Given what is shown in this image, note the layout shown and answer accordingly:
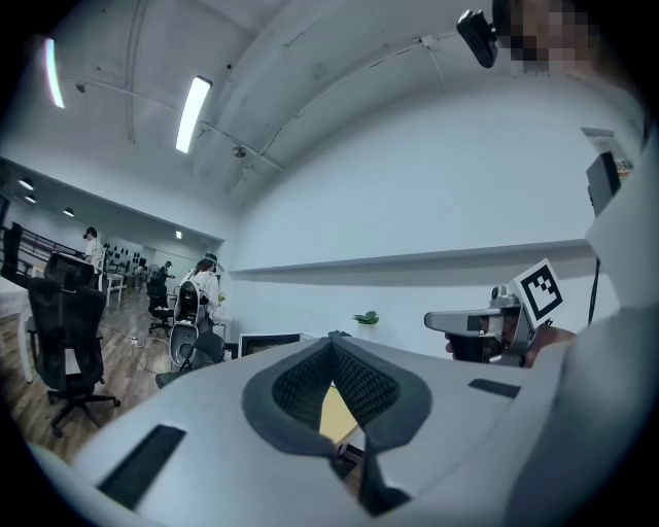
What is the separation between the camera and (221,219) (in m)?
2.817

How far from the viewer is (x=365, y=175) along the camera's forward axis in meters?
1.085

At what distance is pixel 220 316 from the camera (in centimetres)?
188.1

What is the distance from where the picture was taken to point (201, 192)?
2460 millimetres

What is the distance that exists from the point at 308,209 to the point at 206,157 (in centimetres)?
241.3

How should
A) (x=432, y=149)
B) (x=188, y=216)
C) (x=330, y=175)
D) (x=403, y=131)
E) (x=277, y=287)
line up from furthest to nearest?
(x=188, y=216) > (x=277, y=287) > (x=330, y=175) > (x=403, y=131) > (x=432, y=149)

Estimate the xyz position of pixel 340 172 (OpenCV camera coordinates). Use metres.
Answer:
(0.091, -0.817, 1.277)

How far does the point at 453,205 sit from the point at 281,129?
1888mm

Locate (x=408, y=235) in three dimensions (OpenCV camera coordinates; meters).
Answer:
(0.423, -0.152, 0.784)

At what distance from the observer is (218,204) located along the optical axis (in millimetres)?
2759

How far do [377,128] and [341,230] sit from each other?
1.048m

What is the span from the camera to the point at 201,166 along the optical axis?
2.137 m

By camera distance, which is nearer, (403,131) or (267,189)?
(403,131)

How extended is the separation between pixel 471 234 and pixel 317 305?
116.5cm

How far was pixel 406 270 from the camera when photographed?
89.0cm

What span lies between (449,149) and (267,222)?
6.730 ft

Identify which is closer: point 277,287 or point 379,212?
point 379,212

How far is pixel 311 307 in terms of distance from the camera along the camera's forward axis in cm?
133.4

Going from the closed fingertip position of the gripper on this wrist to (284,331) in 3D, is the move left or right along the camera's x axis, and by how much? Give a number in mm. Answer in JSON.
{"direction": "left", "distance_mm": 480}

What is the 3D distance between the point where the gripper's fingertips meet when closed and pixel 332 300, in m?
1.122

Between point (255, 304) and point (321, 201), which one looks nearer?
point (321, 201)

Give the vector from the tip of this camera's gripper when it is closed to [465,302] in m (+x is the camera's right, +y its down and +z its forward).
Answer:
(0.691, 0.147, 0.529)

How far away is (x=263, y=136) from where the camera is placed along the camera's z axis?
1775 mm

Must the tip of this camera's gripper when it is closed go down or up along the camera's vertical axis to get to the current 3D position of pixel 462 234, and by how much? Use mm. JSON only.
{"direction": "up", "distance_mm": 194}

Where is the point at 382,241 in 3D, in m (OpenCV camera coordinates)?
(0.304, -0.128, 0.872)

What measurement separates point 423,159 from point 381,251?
688 mm

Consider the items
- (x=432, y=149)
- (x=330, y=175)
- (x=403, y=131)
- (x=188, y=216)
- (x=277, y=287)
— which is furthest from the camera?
(x=188, y=216)
